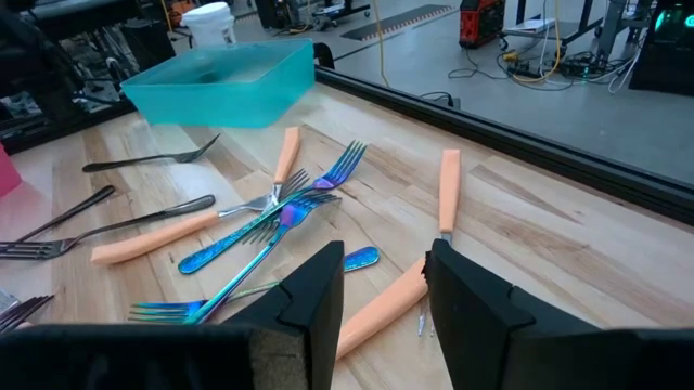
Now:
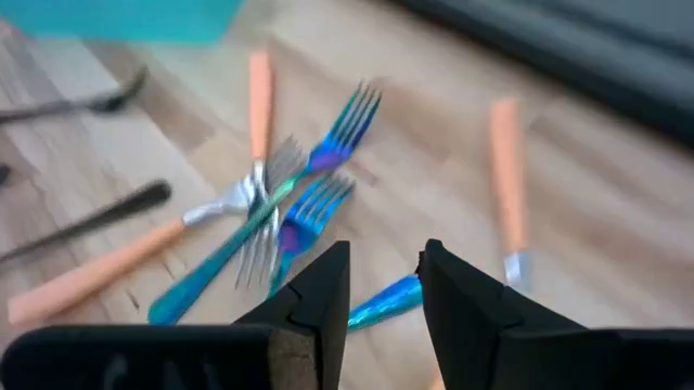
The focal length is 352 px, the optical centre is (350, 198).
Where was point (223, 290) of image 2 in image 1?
[234, 253]
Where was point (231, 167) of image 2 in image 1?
[259, 189]
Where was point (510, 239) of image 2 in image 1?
[443, 227]
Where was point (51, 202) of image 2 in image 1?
[134, 205]
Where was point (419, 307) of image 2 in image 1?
[369, 264]
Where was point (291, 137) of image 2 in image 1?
[303, 171]
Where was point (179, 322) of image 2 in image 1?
[199, 270]
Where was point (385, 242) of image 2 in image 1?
[354, 229]
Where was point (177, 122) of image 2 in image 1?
[230, 166]
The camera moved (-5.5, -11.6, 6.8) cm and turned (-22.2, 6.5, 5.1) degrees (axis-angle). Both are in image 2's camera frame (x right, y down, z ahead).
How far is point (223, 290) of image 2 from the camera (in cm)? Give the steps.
In image 1: (234, 253)
Lens distortion: small
With the camera's turn undone = (234, 253) rotated by (22.2, -6.5, -5.1) degrees = (185, 127)
Disparity in y = 127 - 290 = -163 px
Pixels from centre = 127 - 198 = -71 px
Depth = (focal length · move down - pixels from centre · move ahead) / disparity = (352 · (-11.6) - (-71) · 6.8) / (-163) = (-4083.2 - (-482.8)) / (-163) = -3600.4 / (-163) = 22.1 cm
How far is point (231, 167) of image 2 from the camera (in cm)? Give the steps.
In image 1: (259, 189)
Lens distortion: small
With the camera's turn undone = (259, 189) rotated by (22.2, -6.5, -5.1) degrees = (197, 52)
Disparity in y = 52 - 167 = -115 px
Pixels from centre = 52 - 198 = -146 px
Depth = (focal length · move down - pixels from centre · move ahead) / disparity = (352 · (-11.6) - (-146) · 6.8) / (-115) = (-4083.2 - (-992.8)) / (-115) = -3090.4 / (-115) = 26.9 cm
